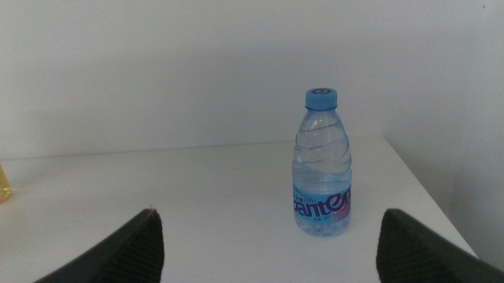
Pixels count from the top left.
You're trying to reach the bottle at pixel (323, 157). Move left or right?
Hmm, right.
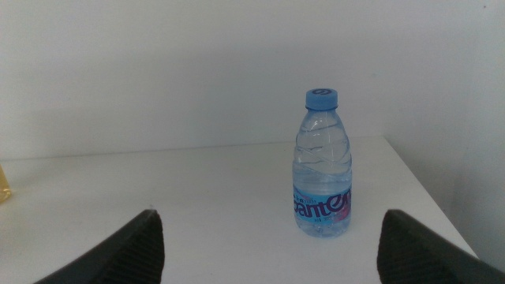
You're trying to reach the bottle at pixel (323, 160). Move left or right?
Hmm, right.
